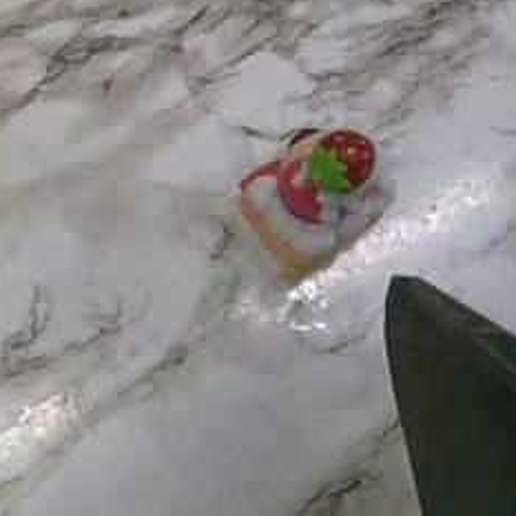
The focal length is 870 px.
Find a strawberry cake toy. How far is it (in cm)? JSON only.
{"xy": [320, 195], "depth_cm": 30.3}
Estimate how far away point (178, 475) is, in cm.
31.9
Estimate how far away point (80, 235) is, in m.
0.35
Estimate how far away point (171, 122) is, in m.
0.37
